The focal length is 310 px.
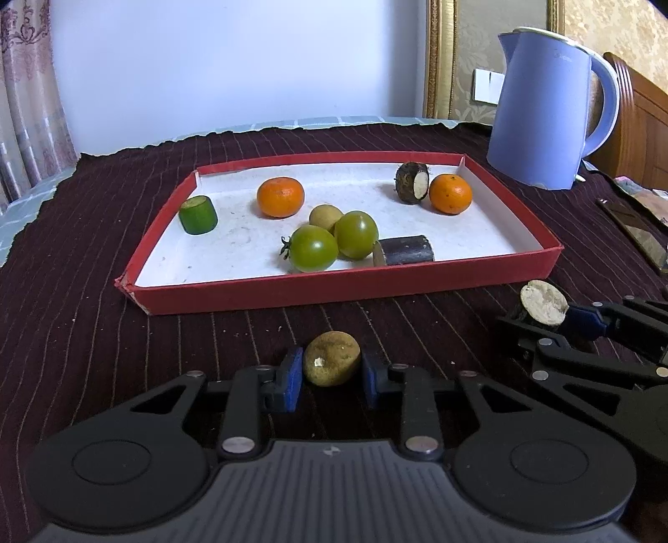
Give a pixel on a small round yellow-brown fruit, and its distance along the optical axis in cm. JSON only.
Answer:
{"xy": [331, 364], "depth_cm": 13.6}

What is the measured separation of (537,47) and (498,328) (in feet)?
1.240

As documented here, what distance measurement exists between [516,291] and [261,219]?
22.9 cm

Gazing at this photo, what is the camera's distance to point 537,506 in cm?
3.4

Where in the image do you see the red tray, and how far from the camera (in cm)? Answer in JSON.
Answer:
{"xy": [347, 288], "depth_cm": 19.2}

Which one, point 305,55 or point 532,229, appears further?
point 305,55

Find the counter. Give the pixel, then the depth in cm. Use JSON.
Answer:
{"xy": [84, 334], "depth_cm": 17.9}

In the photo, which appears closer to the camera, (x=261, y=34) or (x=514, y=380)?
(x=514, y=380)

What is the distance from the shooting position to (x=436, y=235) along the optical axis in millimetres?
259

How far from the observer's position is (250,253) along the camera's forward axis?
0.806 ft

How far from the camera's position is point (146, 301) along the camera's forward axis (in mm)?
178

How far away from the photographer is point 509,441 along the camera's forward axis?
55mm

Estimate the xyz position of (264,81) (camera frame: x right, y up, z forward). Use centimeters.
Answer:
(-18.7, 55.4, 74.4)

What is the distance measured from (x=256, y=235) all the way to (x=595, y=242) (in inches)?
14.38

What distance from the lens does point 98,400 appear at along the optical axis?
0.142 m

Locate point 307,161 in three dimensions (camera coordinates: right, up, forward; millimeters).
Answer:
(-26, 126, 322)

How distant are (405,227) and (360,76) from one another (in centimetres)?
69.6

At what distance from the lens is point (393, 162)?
33.0cm

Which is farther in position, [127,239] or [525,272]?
[127,239]

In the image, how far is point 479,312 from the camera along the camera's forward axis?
194 mm
